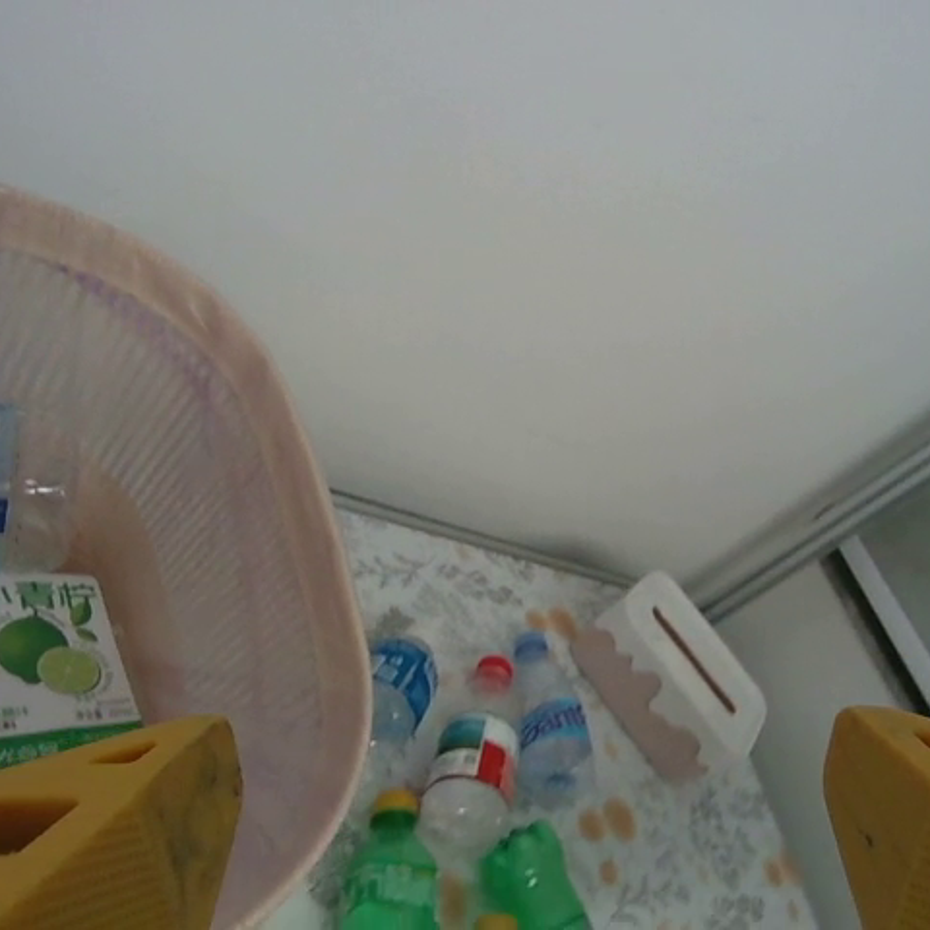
A grasp on the blue-capped bottle @ (557, 754) requires a jaw opening of about 5.4 centimetres.
Of the two, the green-and-white label @ (53, 692) and the lime-labelled bottle @ (394, 876), the farther is the lime-labelled bottle.
